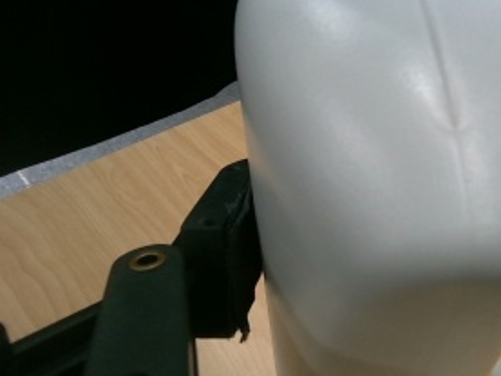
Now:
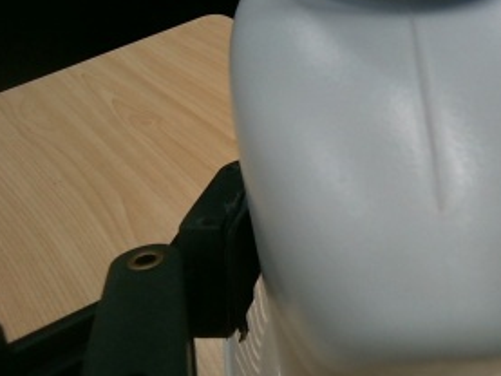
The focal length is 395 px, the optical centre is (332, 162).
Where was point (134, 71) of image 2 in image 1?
[199, 147]
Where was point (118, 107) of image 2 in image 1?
[188, 182]
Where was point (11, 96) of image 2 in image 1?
[103, 164]
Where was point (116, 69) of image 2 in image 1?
[184, 144]
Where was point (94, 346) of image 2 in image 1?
on the gripper
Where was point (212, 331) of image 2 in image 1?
on the gripper
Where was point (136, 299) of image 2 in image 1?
on the gripper
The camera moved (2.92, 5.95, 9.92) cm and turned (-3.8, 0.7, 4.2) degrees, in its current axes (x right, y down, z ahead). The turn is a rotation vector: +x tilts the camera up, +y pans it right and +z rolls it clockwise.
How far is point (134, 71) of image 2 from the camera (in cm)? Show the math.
Same point in image 1: (199, 147)
Lens distortion: small
Without the rotation = (199, 147) rotated by (3.8, -0.7, -4.2) degrees = (191, 131)
Shift in y = 131 - 71 = 60 px
Pixels from centre = 131 - 162 = -31 px
Depth = (focal length * move down - pixels from centre * move ahead) / shift = (395 * 5.95 - (-31) * 9.92) / 60 = (2350.25 - (-307.52)) / 60 = 2657.77 / 60 = 44.3 cm
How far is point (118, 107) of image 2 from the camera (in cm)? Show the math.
Same point in image 1: (188, 182)
Lens distortion: small
Without the rotation = (188, 182) rotated by (3.8, -0.7, -4.2) degrees = (184, 167)
Shift in x = 184 - 118 = 66 px
Pixels from centre = 184 - 332 = -148 px
Depth = (focal length * move right - pixels from centre * move ahead) / shift = (395 * 2.92 - (-148) * 9.92) / 66 = (1153.4 - (-1468.16)) / 66 = 2621.56 / 66 = 39.7 cm
